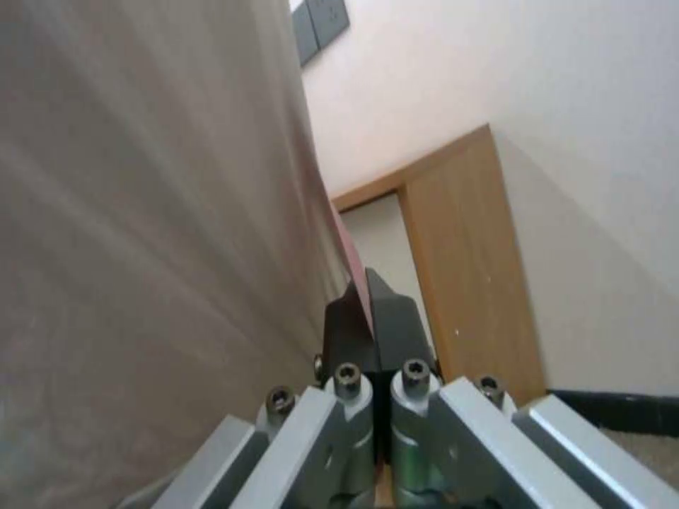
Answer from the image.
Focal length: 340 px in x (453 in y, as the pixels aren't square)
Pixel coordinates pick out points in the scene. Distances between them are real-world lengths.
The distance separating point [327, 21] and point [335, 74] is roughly 82 mm.
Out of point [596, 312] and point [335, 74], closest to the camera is point [596, 312].
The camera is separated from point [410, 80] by 662 mm.
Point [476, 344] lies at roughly 434 mm from the camera.
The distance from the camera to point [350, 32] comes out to 713 mm.
